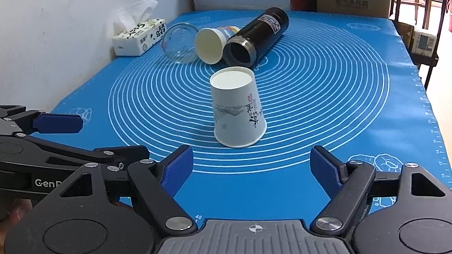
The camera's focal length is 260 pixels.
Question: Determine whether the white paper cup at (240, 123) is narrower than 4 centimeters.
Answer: No.

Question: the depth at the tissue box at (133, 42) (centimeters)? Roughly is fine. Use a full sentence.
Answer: Seen from the camera, the tissue box at (133, 42) lies at a depth of 56 centimeters.

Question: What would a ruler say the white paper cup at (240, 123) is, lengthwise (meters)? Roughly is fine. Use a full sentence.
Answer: Taking its longest dimension, the white paper cup at (240, 123) measures about 0.10 meters.

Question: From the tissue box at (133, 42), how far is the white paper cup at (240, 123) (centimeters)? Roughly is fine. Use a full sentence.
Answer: The white paper cup at (240, 123) lies at a distance from the tissue box at (133, 42) of about 42 centimeters.

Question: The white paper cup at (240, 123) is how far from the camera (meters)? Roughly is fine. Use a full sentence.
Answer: Seen from the camera, the white paper cup at (240, 123) lies at a depth of 0.29 meters.

